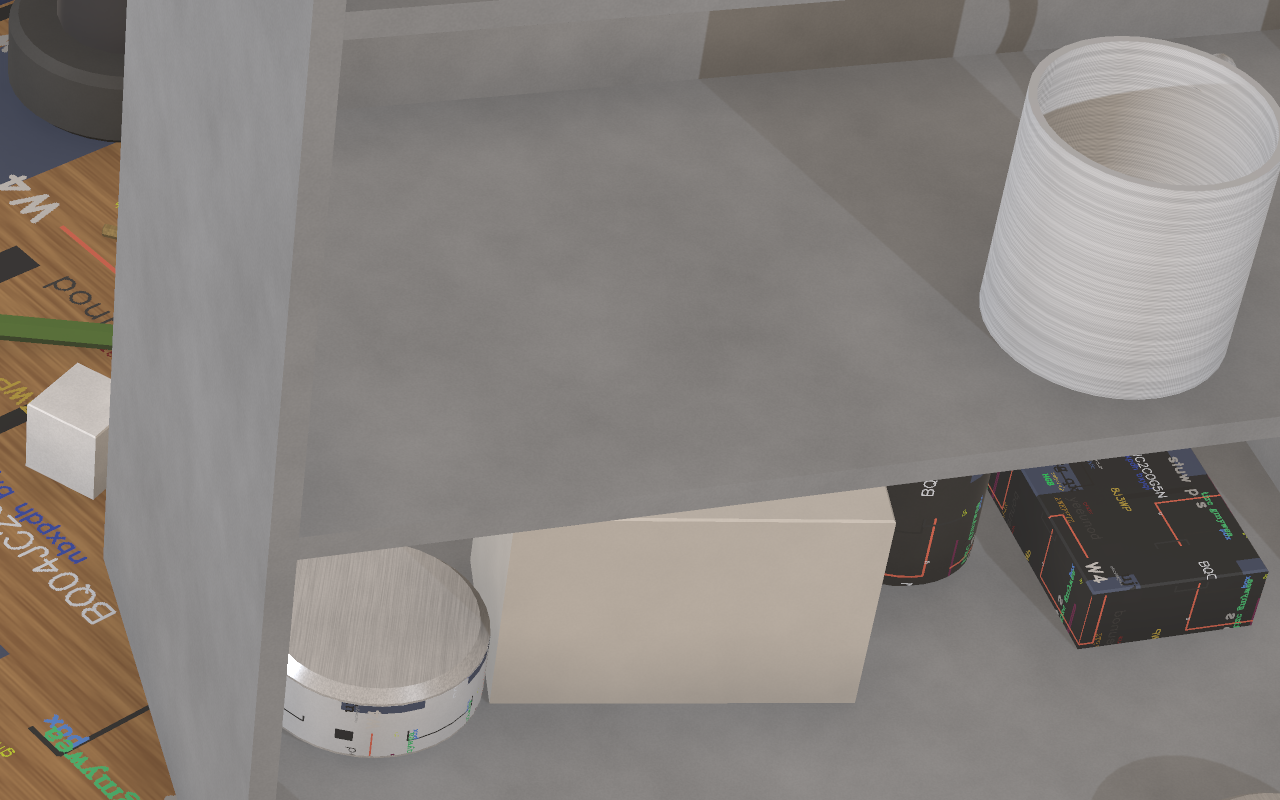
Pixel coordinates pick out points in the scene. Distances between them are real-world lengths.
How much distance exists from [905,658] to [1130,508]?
0.112 m

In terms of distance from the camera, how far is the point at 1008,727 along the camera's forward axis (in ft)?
4.462

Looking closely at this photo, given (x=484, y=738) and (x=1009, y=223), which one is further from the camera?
(x=484, y=738)

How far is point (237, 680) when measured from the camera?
1.170 m

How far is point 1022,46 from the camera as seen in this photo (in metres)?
1.360

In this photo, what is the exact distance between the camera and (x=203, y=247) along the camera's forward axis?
1.147 m

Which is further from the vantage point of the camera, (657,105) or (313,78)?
(657,105)

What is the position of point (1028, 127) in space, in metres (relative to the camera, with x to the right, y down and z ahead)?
(0.126, -0.088, 1.181)

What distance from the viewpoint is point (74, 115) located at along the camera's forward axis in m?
1.573

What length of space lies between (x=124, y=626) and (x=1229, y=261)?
1.440ft

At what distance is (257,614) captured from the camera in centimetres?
113.0

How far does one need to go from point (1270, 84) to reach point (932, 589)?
0.233 m

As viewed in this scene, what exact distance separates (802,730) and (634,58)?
0.837ft

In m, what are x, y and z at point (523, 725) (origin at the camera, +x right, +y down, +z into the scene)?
(-0.042, 0.119, 1.329)

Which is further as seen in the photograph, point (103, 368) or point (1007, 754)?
point (103, 368)

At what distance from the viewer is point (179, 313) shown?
1.195 metres

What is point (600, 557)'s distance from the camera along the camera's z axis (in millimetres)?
1294
